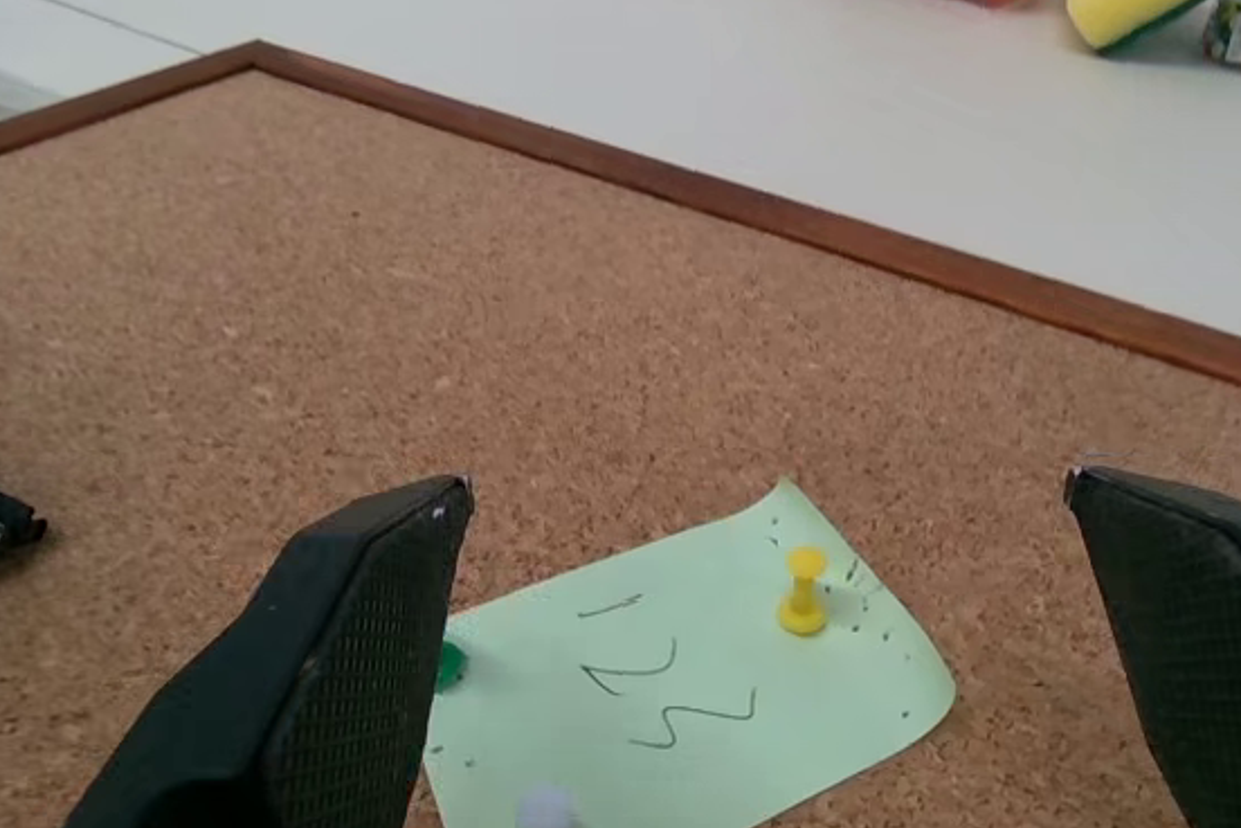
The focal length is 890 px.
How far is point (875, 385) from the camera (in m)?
0.19
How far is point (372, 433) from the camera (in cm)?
17.3
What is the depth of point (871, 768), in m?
0.12
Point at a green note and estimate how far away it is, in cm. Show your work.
Pixel: (684, 718)
Endpoints: (436, 806), (884, 585)
Apparent span = sqrt((884 - 436)^2 + (806 - 585)^2) = 500 px
Real span: about 7.6 cm
Distance from the camera = focal length * real span / apparent span = 890 * 7.6 / 500 = 13.5 cm
